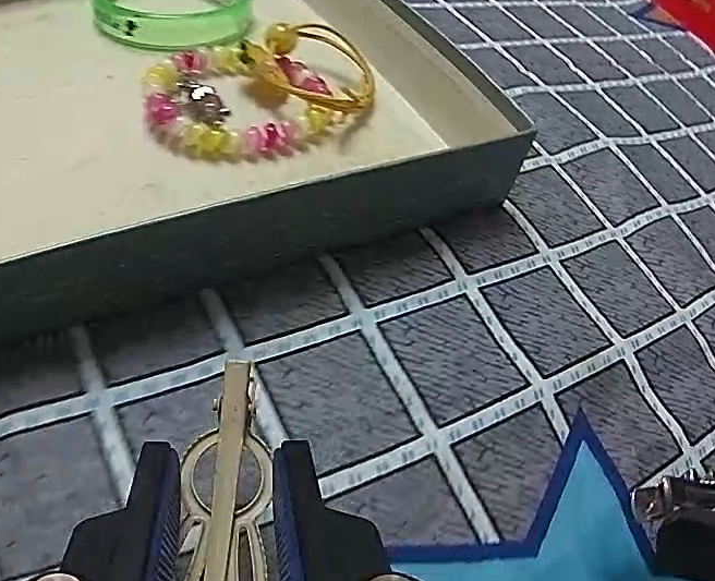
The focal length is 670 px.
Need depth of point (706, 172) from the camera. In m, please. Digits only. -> 0.302
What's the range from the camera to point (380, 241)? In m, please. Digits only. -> 0.217
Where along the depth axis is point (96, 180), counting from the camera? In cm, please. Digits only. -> 20.4
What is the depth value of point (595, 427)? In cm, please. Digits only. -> 19.0
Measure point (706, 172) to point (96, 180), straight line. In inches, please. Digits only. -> 11.0
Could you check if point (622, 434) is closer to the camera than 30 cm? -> yes
